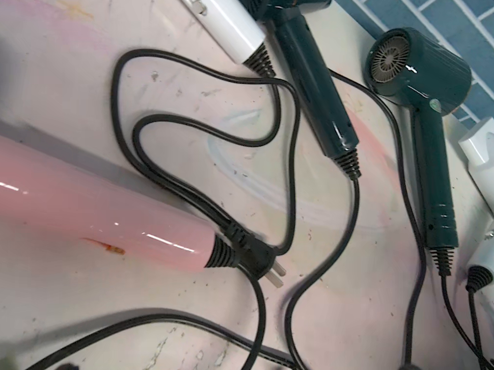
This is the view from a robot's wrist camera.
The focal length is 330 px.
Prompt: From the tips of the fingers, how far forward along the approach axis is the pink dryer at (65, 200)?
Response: 7.2 centimetres

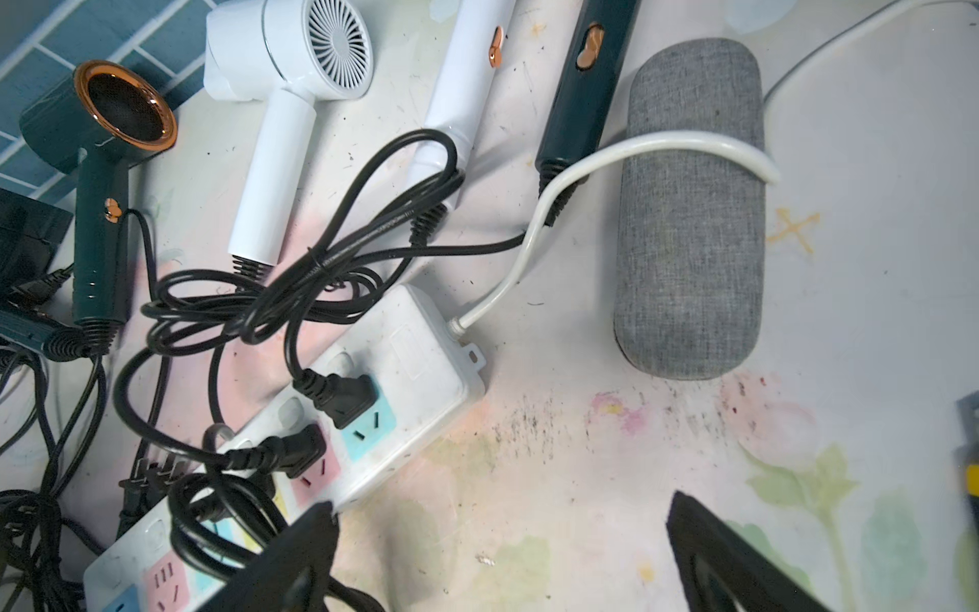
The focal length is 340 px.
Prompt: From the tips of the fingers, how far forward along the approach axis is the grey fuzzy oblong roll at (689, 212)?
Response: 9.5 centimetres

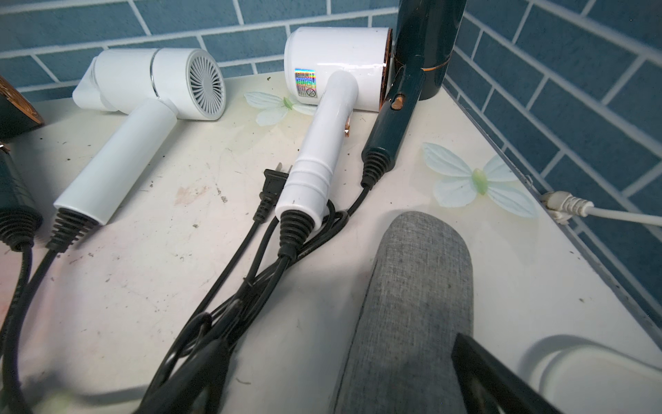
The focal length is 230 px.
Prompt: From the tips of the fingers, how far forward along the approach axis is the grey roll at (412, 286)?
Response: 3.4 centimetres

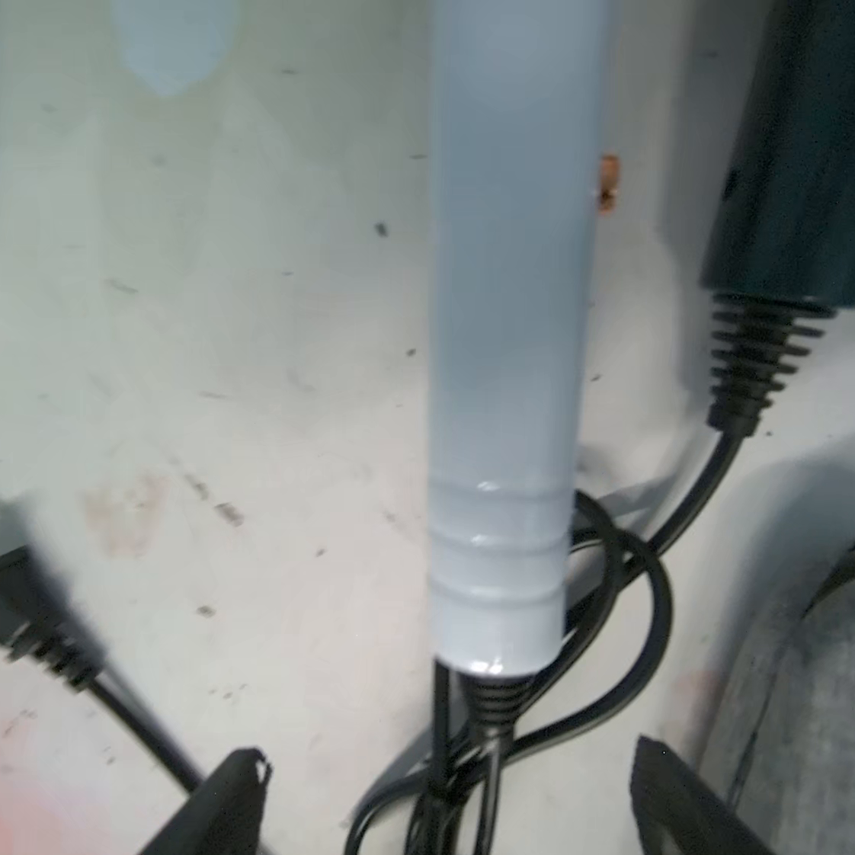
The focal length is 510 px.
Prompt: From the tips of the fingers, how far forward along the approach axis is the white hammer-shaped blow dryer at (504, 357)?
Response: 3.9 centimetres

